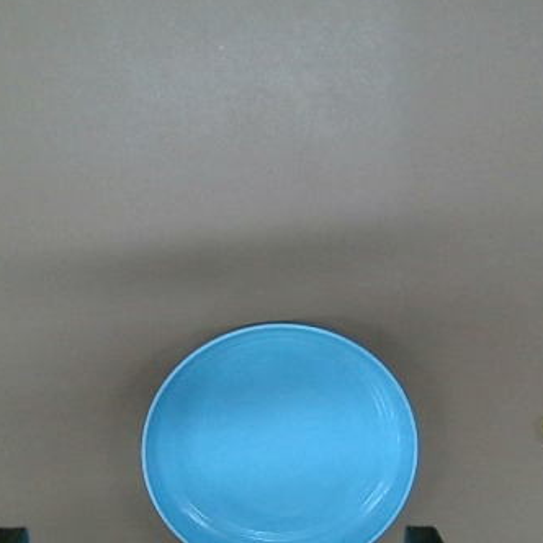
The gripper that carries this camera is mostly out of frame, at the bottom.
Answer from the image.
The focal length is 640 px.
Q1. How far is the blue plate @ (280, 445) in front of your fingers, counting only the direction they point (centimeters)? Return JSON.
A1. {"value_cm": 30.3}

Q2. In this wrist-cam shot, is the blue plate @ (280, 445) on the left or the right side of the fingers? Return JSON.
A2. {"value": "right"}

